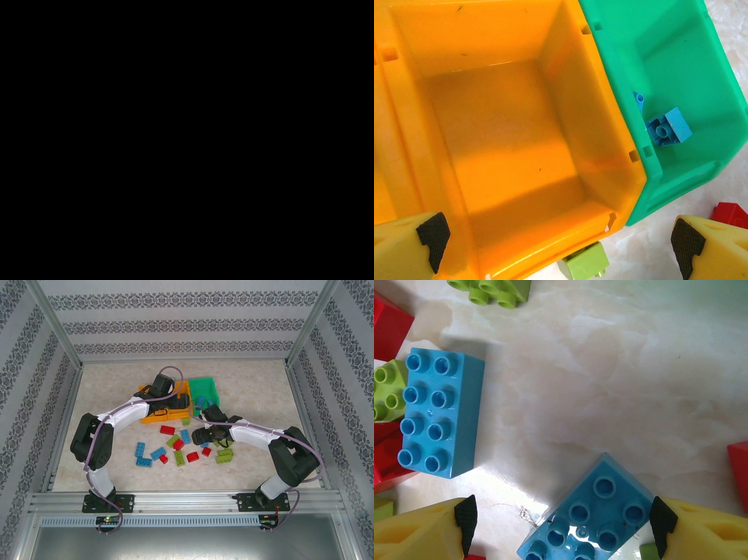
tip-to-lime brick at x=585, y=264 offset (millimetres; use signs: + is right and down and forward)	20, 85, 44
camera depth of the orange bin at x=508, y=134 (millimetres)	197
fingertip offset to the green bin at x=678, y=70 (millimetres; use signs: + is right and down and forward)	118, -37, 164
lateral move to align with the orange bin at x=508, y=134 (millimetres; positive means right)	-43
